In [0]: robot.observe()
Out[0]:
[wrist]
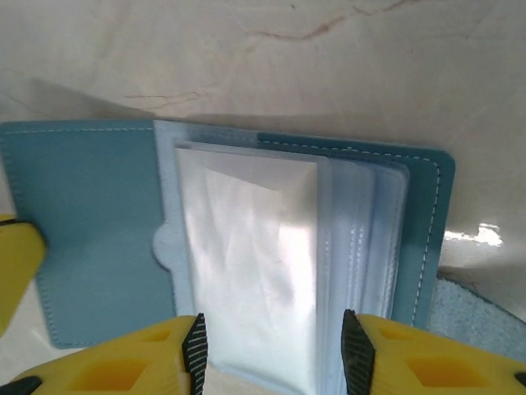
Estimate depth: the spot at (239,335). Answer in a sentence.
The spot at (239,335) has a depth from the camera of 0.149 meters.
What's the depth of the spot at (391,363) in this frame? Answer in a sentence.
Measured from the camera, the spot at (391,363) is 0.066 meters away.
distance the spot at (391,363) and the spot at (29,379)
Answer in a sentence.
Measured point to point, the spot at (391,363) and the spot at (29,379) are 0.061 meters apart.
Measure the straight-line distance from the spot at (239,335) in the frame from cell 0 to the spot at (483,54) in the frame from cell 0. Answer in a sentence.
Taking depth into account, the spot at (239,335) in the frame from cell 0 and the spot at (483,54) in the frame from cell 0 are 0.122 meters apart.
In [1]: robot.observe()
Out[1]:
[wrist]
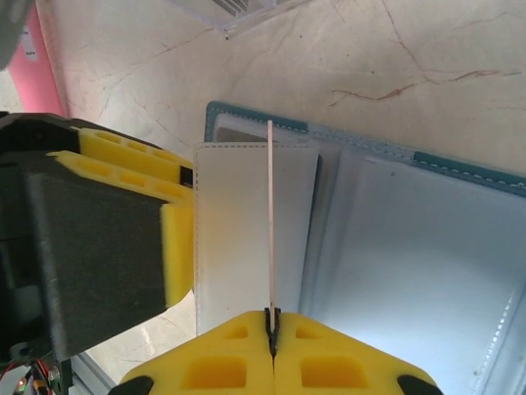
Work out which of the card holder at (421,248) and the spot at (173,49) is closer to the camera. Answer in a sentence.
Of the spot at (173,49) and the card holder at (421,248), the one nearer the lens is the card holder at (421,248).
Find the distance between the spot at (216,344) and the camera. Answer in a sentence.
Measured from the camera, the spot at (216,344) is 0.074 meters away.
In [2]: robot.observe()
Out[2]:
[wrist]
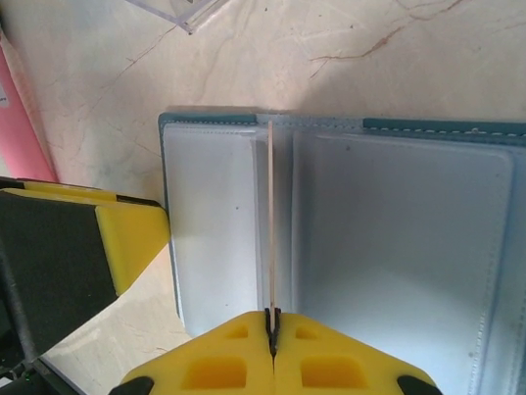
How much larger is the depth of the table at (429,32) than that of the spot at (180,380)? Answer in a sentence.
The difference in camera distance, the table at (429,32) minus the spot at (180,380), is 0.031 meters.
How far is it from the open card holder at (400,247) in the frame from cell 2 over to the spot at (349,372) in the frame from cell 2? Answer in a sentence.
As the crow flies, the open card holder at (400,247) in the frame from cell 2 to the spot at (349,372) in the frame from cell 2 is 0.049 meters.
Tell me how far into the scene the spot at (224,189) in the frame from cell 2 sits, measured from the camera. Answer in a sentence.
From the lens, the spot at (224,189) in the frame from cell 2 is about 0.152 meters away.
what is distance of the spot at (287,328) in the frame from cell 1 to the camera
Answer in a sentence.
The spot at (287,328) in the frame from cell 1 sits 0.081 meters from the camera.
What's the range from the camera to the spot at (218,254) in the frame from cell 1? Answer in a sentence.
The estimated depth of the spot at (218,254) in the frame from cell 1 from the camera is 0.123 meters.
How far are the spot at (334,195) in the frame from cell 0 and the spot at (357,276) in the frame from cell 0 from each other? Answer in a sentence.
Measured point to point, the spot at (334,195) in the frame from cell 0 and the spot at (357,276) in the frame from cell 0 are 0.028 meters apart.
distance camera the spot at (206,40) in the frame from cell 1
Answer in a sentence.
The distance from the camera to the spot at (206,40) in the frame from cell 1 is 0.177 meters.
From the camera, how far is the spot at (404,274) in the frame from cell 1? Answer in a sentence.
Seen from the camera, the spot at (404,274) in the frame from cell 1 lies at a depth of 0.122 meters.
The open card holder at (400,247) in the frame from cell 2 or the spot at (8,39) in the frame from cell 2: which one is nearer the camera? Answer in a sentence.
Of the two, the open card holder at (400,247) in the frame from cell 2 and the spot at (8,39) in the frame from cell 2, the one nearest the camera is the open card holder at (400,247) in the frame from cell 2.
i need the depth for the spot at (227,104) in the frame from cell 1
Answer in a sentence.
The estimated depth of the spot at (227,104) in the frame from cell 1 from the camera is 0.174 meters.
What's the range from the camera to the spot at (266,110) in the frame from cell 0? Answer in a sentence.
The picture puts the spot at (266,110) in the frame from cell 0 at a depth of 0.122 meters.
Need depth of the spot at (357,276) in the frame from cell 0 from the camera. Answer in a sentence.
The range from the camera to the spot at (357,276) in the frame from cell 0 is 0.123 meters.
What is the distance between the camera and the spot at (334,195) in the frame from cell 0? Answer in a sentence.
Looking through the camera, the spot at (334,195) in the frame from cell 0 is about 0.114 meters away.
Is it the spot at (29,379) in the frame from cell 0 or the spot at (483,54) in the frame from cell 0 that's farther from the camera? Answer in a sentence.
Of the spot at (29,379) in the frame from cell 0 and the spot at (483,54) in the frame from cell 0, the one sitting further away is the spot at (483,54) in the frame from cell 0.
